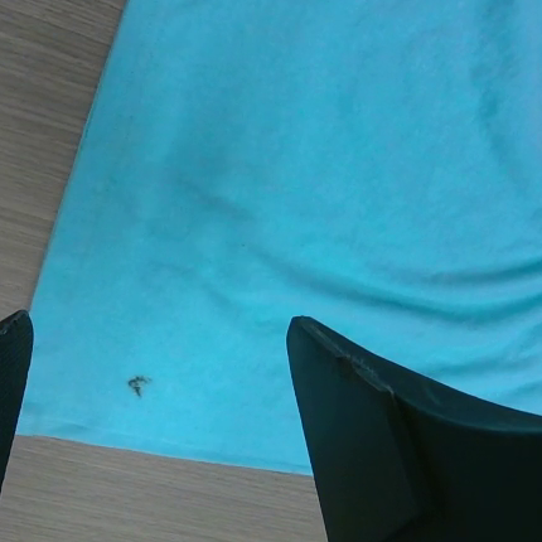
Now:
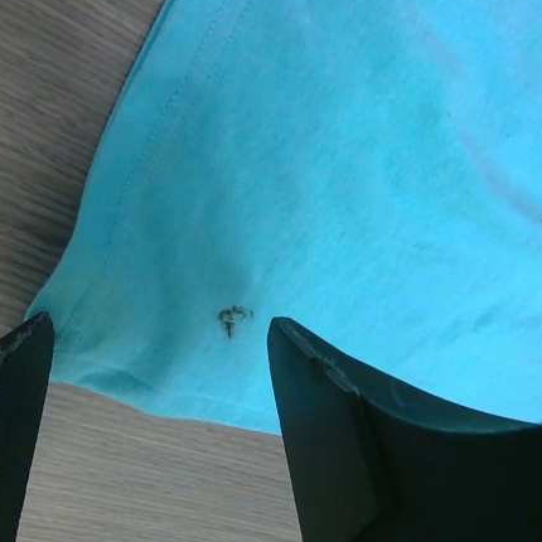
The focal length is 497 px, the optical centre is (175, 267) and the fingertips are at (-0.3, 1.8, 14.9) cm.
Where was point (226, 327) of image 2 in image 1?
[135, 390]
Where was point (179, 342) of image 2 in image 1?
[100, 398]
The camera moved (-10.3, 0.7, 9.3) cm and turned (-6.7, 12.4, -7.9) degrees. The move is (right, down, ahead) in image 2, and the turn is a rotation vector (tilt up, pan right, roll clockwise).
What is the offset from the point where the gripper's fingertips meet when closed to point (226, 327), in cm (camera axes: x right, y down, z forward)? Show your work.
In image 1: (135, 390)
Lens distortion: small
Without the rotation = (135, 390) rotated by (6.7, -12.4, 7.9) degrees = (12, 320)
Shift in x = 12 - 226 = -214 px
Pixels from centre = 12 - 175 = -163 px
Depth = (focal length * move right - pixels from centre * move ahead) / shift = (497 * (-10.3) - (-163) * 9.3) / (-214) = (-5119.1 - (-1515.9)) / (-214) = -3603.2 / (-214) = 16.8 cm
Right of the camera = (x - centre x) * depth / focal length = (226 - 175) * 16.8 / 497 = 1.7 cm
Down from the camera = (y - centre y) * depth / focal length = (327 - 267) * 16.8 / 497 = 2.0 cm
Offset = (right, down, depth) - fingertips = (1.7, 2.0, 16.8) - (-0.3, 1.8, 14.9) = (2.0, 0.2, 1.9) cm
Between the fingers? maybe
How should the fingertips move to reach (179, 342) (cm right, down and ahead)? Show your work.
In image 1: (100, 398)
Lens distortion: small
Without the rotation = (100, 398) rotated by (6.7, -12.4, 7.9) degrees = (-27, 324)
Shift in x = -27 - 179 = -206 px
Pixels from centre = -27 - 175 = -202 px
Depth = (focal length * move right - pixels from centre * move ahead) / shift = (497 * (-10.3) - (-202) * 9.3) / (-206) = (-5119.1 - (-1878.6)) / (-206) = -3240.5 / (-206) = 15.7 cm
Right of the camera = (x - centre x) * depth / focal length = (179 - 175) * 15.7 / 497 = 0.1 cm
Down from the camera = (y - centre y) * depth / focal length = (342 - 267) * 15.7 / 497 = 2.4 cm
Offset = (right, down, depth) - fingertips = (0.1, 2.4, 15.7) - (-0.3, 1.8, 14.9) = (0.4, 0.6, 0.8) cm
Between the fingers? yes
